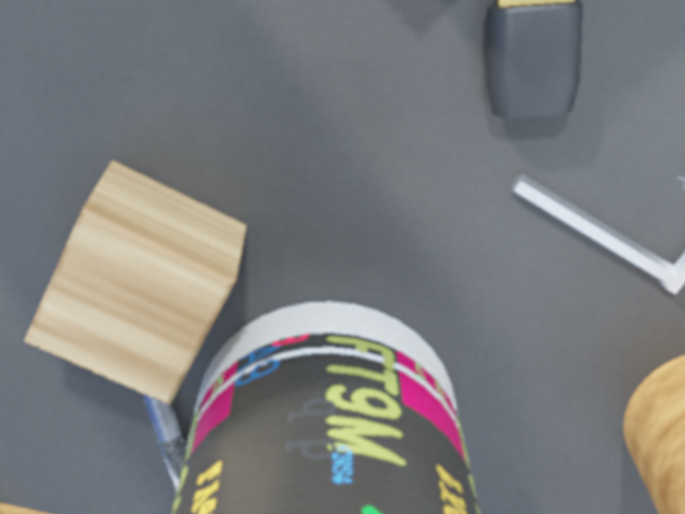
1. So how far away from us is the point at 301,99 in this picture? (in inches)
~8.4 in
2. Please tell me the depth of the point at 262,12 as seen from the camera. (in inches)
~8.2 in
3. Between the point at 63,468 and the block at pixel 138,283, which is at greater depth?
The point at 63,468
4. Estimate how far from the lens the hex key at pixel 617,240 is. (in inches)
~8.8 in
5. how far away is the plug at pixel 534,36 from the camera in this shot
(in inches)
~7.9 in
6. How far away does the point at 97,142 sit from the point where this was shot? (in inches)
~8.5 in
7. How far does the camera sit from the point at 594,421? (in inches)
~9.6 in
